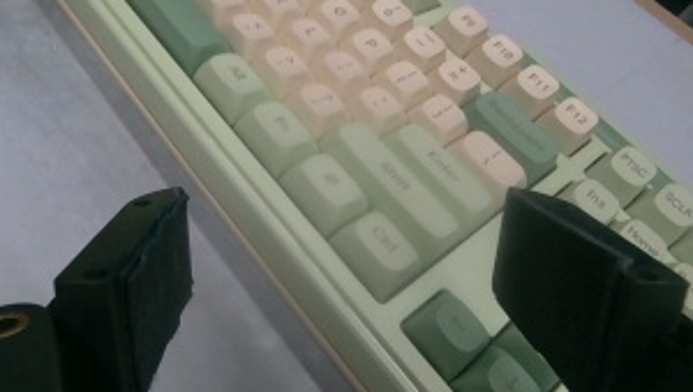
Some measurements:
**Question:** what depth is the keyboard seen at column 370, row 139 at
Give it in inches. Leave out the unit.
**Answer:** 6

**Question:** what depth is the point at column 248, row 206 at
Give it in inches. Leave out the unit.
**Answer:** 6

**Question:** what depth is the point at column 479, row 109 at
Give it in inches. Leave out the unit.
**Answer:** 7

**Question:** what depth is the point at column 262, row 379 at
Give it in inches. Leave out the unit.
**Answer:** 5

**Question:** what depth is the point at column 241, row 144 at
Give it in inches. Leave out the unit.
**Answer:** 6

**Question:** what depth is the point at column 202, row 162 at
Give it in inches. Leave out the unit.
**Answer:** 6

